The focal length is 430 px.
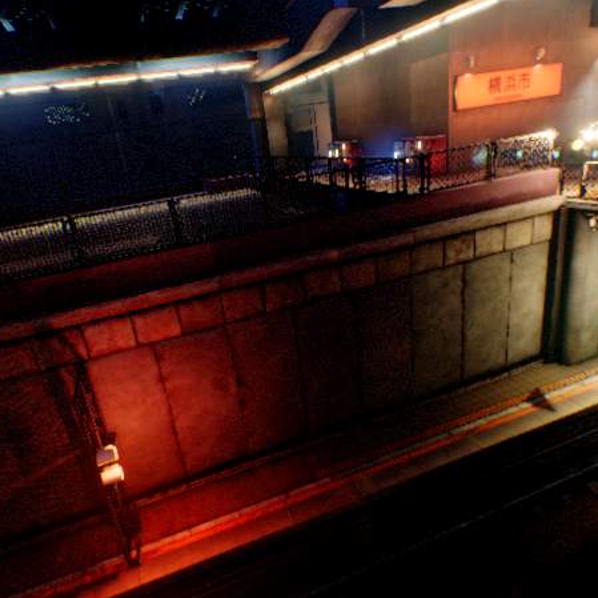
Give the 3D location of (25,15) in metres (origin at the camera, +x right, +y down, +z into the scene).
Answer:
(-11.12, -11.53, 16.15)

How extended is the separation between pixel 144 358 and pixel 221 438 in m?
3.61

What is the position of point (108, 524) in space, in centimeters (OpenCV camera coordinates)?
(-542, 635, 1185)

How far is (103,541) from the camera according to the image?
11346 mm

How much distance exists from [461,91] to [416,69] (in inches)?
119

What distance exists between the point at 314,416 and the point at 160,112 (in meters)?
36.5

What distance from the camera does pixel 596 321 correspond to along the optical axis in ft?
54.2

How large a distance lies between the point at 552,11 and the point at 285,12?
534 inches

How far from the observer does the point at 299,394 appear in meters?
13.5

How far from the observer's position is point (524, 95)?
22957 mm

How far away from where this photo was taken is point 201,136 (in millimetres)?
40855

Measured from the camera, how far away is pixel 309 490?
487 inches

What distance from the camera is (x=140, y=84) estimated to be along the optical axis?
38.7 metres

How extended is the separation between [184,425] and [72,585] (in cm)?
449

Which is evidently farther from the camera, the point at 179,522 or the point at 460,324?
the point at 460,324

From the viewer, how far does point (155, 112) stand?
39994 millimetres

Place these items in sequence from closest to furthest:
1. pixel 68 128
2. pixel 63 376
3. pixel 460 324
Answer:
pixel 63 376 < pixel 460 324 < pixel 68 128

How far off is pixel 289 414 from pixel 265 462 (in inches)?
65.9

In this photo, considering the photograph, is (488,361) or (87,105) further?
(87,105)

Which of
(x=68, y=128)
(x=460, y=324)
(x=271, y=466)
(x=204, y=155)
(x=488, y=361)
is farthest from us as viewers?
(x=204, y=155)

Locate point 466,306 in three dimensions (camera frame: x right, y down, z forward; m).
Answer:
(5.65, 0.25, 15.06)

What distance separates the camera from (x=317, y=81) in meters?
43.6

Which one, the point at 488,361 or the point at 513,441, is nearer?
the point at 513,441
